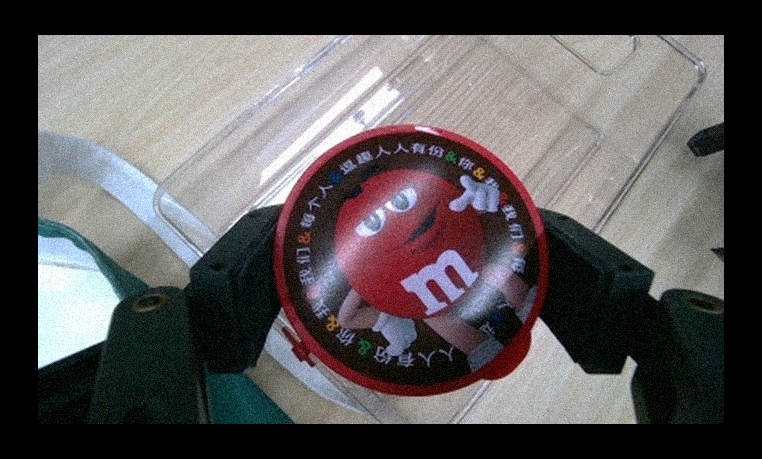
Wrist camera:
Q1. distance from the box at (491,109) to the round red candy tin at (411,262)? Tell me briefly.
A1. 0.230 m

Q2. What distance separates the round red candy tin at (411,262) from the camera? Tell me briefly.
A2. I'd estimate 0.073 m.

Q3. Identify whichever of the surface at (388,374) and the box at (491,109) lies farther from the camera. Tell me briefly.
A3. The box at (491,109) sits farther back.

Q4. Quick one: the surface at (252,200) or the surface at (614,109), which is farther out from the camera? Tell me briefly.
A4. The farther one is the surface at (614,109).

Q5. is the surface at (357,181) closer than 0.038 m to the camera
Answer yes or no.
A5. No.

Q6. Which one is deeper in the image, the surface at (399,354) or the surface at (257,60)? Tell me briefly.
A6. The surface at (257,60) is farther.

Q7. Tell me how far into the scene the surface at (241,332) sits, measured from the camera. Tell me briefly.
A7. Depth: 0.066 m.

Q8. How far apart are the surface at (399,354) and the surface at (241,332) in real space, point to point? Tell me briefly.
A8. 0.031 m or so.

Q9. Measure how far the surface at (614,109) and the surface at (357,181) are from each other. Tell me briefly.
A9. That's roughly 0.292 m.

